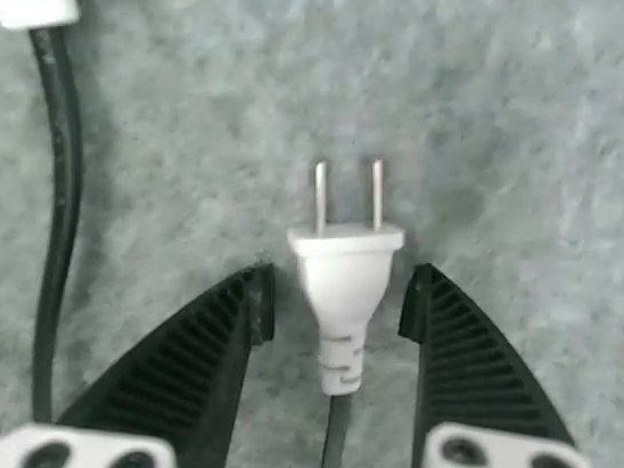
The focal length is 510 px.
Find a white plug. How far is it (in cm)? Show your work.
Pixel: (343, 260)
Edges: (301, 285), (391, 265)
Size in the image = √((391 − 301)² + (285 − 265)²) = 92 px
Real size ≈ 2.1 cm
Depth = focal length × real size ÷ size in the image = 510 × 2.1 ÷ 92 = 11.6 cm
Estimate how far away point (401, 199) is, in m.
0.123
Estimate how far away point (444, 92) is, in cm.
11.7
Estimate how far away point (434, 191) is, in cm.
12.5
